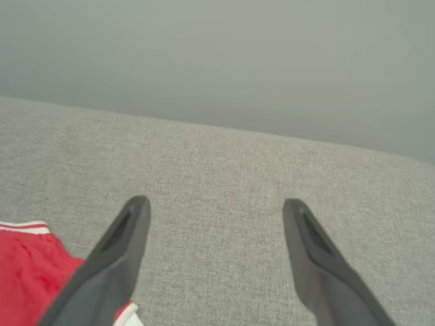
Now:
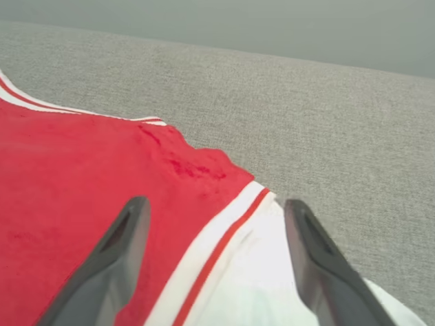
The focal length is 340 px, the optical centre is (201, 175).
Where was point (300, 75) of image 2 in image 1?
[200, 155]
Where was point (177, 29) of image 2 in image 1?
[114, 79]
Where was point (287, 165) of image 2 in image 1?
[159, 266]
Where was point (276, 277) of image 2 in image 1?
out of view
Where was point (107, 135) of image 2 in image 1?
out of view
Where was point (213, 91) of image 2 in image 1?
[109, 180]
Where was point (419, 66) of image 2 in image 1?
[340, 118]
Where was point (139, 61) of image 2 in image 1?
[43, 147]
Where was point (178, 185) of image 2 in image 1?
[44, 301]
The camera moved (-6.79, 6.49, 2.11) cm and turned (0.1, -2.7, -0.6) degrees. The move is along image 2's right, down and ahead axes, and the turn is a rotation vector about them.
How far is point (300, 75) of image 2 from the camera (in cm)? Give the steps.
Same point in image 1: (200, 155)
Lens distortion: small
Corrected for the turn = (200, 155) rotated by (-0.1, 2.7, 0.6) degrees = (216, 156)
Shift in x = 216 - 300 = -84 px
Pixels from centre = 216 - 201 = 15 px
Depth = (focal length * move right - pixels from centre * move ahead) / shift = (340 * (-6.79) - 15 * 2.11) / (-84) = (-2308.6 - 31.65) / (-84) = -2340.25 / (-84) = 27.9 cm
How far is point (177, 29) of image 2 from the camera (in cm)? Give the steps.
Same point in image 1: (114, 79)
Lens distortion: small
Corrected for the turn = (114, 79) rotated by (-0.1, 2.7, 0.6) degrees = (132, 80)
Shift in y = 80 - 29 = 51 px
Pixels from centre = 80 - 175 = -95 px
Depth = (focal length * move down - pixels from centre * move ahead) / shift = (340 * 6.49 - (-95) * 2.11) / 51 = (2206.6 - (-200.45)) / 51 = 2407.05 / 51 = 47.2 cm
